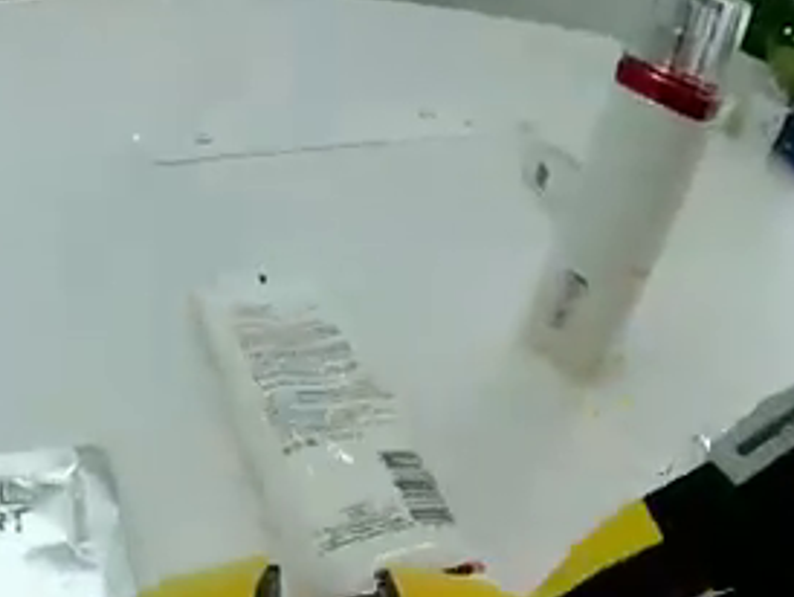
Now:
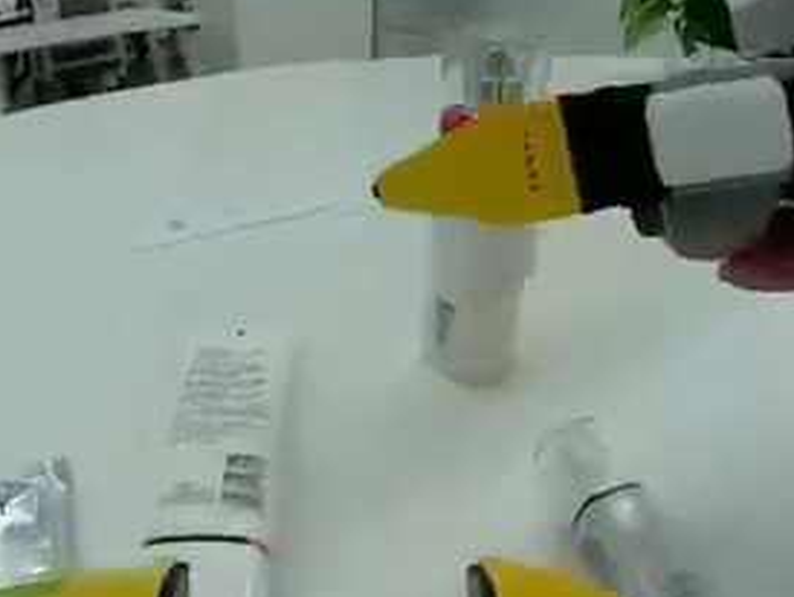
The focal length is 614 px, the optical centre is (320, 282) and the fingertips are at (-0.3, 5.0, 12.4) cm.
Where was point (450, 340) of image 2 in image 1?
[571, 320]
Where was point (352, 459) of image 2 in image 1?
[468, 458]
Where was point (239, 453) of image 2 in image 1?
[392, 450]
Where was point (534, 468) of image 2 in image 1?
[654, 475]
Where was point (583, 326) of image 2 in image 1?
[691, 313]
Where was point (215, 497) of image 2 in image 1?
[404, 515]
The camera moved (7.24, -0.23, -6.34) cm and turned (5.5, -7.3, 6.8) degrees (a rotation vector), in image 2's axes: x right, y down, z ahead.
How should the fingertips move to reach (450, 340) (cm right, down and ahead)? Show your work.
Match in image 1: (571, 320)
Lens distortion: small
Corrected for the turn = (571, 320) rotated by (-5.5, 7.3, -6.8) degrees = (677, 347)
Parallax in x = 677 - 450 = 227 px
Pixels from centre = 677 - 320 = 357 px
Depth = (focal length * move right - pixels from centre * move ahead) / parallax = (614 * 7.24 - 357 * (-6.34)) / 227 = (4445.36 - (-2263.38)) / 227 = 6708.74 / 227 = 29.6 cm
Right of the camera = (x - centre x) * depth / focal length = (450 - 320) * 29.6 / 614 = 6.3 cm
Down from the camera = (y - centre y) * depth / focal length = (340 - 282) * 29.6 / 614 = 2.8 cm
Offset = (right, down, depth) - fingertips = (6.3, 2.8, 29.6) - (-0.3, 5.0, 12.4) = (6.6, -2.2, 17.2) cm
Between the fingers? no
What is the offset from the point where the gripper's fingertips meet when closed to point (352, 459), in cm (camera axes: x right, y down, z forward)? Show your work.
Match in image 1: (468, 458)
Lens distortion: small
Corrected for the turn = (468, 458) rotated by (-5.5, 7.3, -6.8) degrees = (586, 508)
Parallax in x = 586 - 352 = 234 px
Pixels from centre = 586 - 320 = 266 px
Depth = (focal length * move right - pixels from centre * move ahead) / parallax = (614 * 7.24 - 266 * (-6.34)) / 234 = (4445.36 - (-1686.44)) / 234 = 6131.8 / 234 = 26.2 cm
Right of the camera ~ 1.4 cm
Down from the camera ~ 7.8 cm
Offset = (right, down, depth) - fingertips = (1.4, 7.8, 26.2) - (-0.3, 5.0, 12.4) = (1.7, 2.8, 13.8) cm
Between the fingers? no
